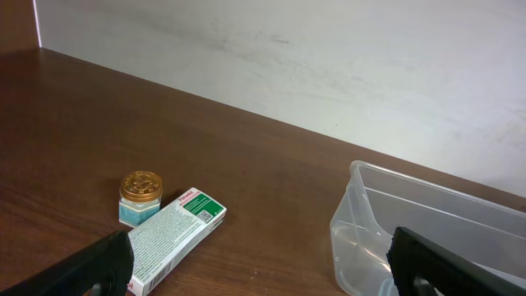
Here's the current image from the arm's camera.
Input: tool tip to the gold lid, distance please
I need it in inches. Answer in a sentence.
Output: The Euclidean distance from the gripper fingertips to the gold lid is 8.2 in.
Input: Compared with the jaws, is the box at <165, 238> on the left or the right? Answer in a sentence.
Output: In this image, the box at <165, 238> sits on the gripper's left.
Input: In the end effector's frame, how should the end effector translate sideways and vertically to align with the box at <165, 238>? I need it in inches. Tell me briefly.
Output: You'd move 3.6 in to the left and 4.4 in down.
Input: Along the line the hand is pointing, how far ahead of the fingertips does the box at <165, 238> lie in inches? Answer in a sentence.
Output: In the pointing direction, the distance still to close between the jaws and the box at <165, 238> is 4.5 in.
